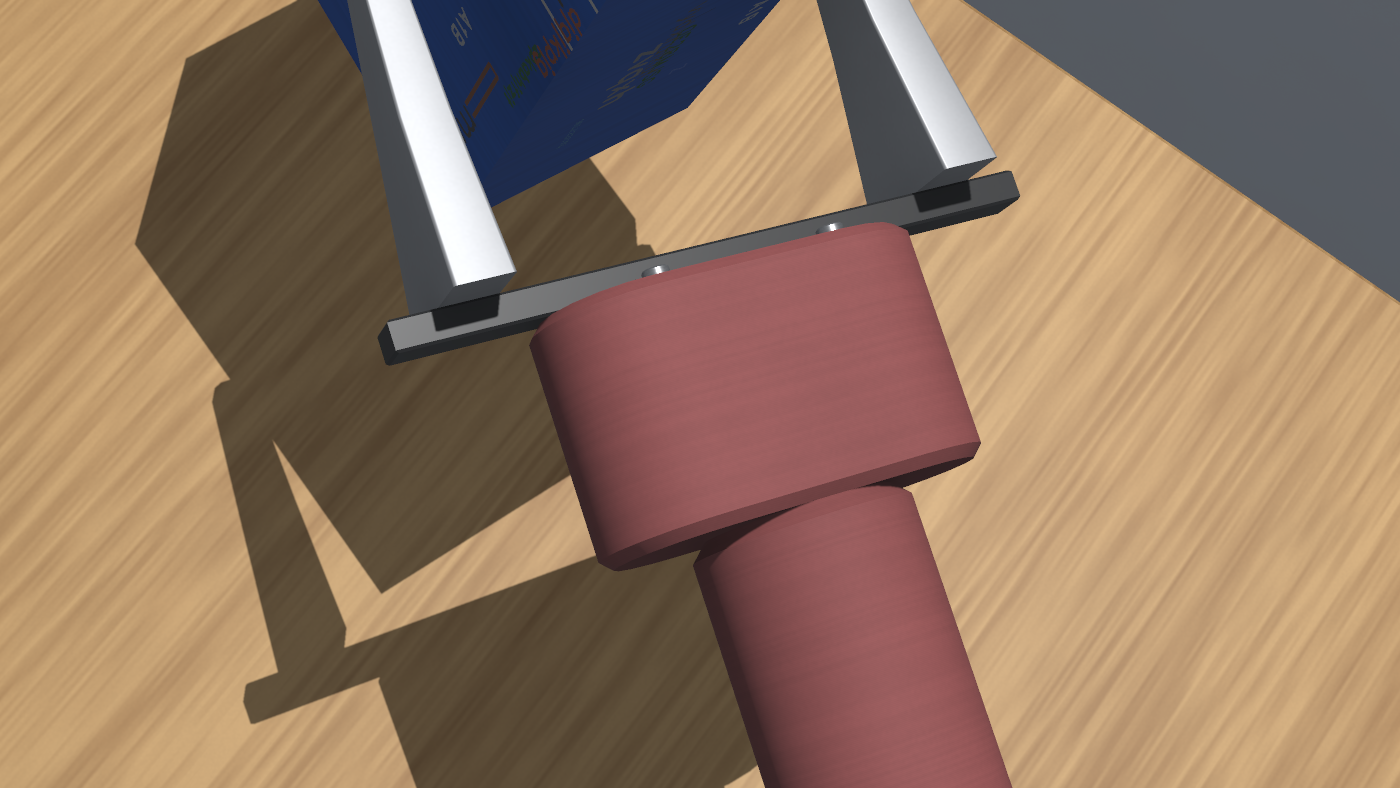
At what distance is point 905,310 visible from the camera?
1.244 ft

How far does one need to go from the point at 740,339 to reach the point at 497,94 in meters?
0.08

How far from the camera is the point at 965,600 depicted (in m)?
0.50

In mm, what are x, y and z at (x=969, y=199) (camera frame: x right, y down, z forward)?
(50, -36, 404)

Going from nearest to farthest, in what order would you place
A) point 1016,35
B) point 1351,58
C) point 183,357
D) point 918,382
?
point 918,382, point 183,357, point 1351,58, point 1016,35

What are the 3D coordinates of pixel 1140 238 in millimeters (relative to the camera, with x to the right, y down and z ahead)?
(110, -39, 539)

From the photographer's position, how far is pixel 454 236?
0.36m

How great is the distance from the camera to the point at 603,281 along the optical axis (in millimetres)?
377

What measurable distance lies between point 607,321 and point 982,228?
0.19 m

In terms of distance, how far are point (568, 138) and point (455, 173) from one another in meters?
0.08

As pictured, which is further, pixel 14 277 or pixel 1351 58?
pixel 1351 58

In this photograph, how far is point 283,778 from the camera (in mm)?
472

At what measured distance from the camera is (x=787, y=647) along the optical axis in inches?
14.26

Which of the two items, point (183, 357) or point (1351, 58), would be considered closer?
point (183, 357)

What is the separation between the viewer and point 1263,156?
0.93 m

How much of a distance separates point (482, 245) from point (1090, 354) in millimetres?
213

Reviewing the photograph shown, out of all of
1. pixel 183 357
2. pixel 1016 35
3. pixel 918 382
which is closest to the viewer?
pixel 918 382

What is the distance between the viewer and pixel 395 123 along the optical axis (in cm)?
36.9

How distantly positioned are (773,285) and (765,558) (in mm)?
47

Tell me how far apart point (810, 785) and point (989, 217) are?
213mm

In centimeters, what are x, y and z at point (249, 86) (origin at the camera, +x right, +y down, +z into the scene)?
(-11.0, -7.5, 52.6)

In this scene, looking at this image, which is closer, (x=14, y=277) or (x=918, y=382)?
(x=918, y=382)

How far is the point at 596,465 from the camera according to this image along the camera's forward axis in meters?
0.37
